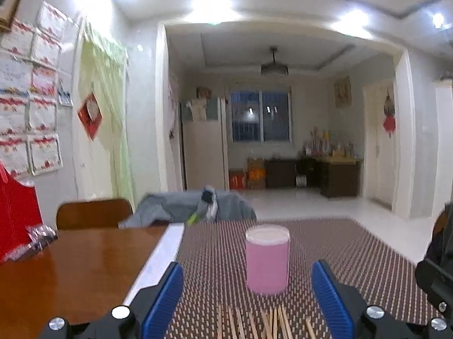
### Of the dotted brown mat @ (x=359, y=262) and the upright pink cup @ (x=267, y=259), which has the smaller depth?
the upright pink cup

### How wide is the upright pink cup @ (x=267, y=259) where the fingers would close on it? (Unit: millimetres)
approximately 79 mm

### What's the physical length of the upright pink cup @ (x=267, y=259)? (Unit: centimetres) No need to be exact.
approximately 14 cm

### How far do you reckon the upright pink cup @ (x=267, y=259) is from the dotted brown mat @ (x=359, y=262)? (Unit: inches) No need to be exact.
approximately 10 in

